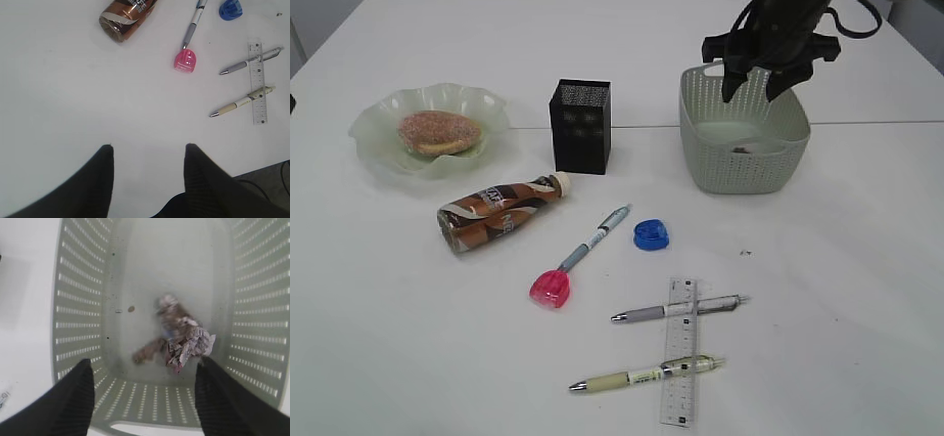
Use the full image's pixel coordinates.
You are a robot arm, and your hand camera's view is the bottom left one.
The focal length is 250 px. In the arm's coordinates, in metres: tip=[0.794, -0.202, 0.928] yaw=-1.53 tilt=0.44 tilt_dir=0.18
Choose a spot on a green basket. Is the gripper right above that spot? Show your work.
Green basket: pixel (83, 301)
Where the gripper would land: (149, 338)
Offset right in the picture ≈ -0.056 m
Offset up in the picture ≈ 0.035 m
Picture right, in the arm's axes = (cos(yaw), sin(yaw)) = (cos(-1.53), sin(-1.53)) = (0.041, -0.999)
Picture up, in the arm's axes = (-sin(yaw), cos(yaw)) = (0.999, 0.041)
Move = offset right × picture right + offset up × picture up = -0.056 × (0.041, -0.999) + 0.035 × (0.999, 0.041) = (0.033, 0.057) m
Goal = tip + move = (0.794, -0.202) + (0.033, 0.057) = (0.827, -0.145) m
Distance to move = √(0.033² + 0.057²) = 0.066 m
Lined up (within 0.02 m)? 0.066 ≥ 0.02, so no
